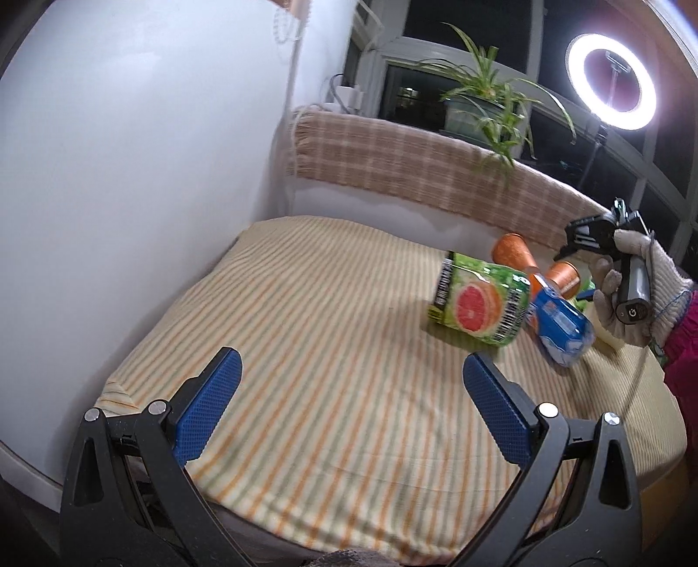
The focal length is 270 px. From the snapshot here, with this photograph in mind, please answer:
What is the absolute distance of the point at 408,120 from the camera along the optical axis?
107.3 centimetres

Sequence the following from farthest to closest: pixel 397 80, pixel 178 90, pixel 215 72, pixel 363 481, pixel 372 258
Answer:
pixel 397 80
pixel 372 258
pixel 215 72
pixel 178 90
pixel 363 481

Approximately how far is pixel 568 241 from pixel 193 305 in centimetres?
46.9

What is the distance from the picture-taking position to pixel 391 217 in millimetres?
501

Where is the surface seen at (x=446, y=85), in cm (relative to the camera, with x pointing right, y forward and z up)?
(44.0, 94.3, 87.1)

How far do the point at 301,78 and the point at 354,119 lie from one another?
0.155 meters

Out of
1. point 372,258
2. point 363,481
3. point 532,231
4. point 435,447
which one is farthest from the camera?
point 532,231

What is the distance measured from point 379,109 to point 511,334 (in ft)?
3.764

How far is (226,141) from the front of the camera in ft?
1.045

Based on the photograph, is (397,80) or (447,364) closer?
(447,364)

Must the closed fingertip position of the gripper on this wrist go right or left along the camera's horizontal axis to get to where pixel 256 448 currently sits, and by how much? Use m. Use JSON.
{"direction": "left", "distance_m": 0.061}

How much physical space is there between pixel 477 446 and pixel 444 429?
33 mm

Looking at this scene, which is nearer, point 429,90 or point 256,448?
point 256,448

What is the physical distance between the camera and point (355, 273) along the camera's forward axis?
1.128 ft

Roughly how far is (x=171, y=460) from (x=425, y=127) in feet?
4.334

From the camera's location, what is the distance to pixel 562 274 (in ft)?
1.124

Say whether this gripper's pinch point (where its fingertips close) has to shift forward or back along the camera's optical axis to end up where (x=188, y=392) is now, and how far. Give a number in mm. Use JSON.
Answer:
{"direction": "back", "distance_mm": 60}

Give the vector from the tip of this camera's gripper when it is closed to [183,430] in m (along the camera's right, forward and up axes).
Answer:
(-0.048, -0.073, -0.010)

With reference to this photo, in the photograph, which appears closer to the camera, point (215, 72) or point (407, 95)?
point (215, 72)

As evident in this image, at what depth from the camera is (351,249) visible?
1.308 ft

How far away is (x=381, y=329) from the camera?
26.4cm

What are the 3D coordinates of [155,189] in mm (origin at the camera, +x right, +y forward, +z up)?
(-212, 227, 94)

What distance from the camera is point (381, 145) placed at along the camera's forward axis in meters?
0.435

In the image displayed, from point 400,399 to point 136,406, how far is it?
0.209 m

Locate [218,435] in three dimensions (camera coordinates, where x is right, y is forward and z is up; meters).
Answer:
(-0.088, 0.142, -0.107)

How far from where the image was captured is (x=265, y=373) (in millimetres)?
195

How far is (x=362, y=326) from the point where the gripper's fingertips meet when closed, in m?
0.135
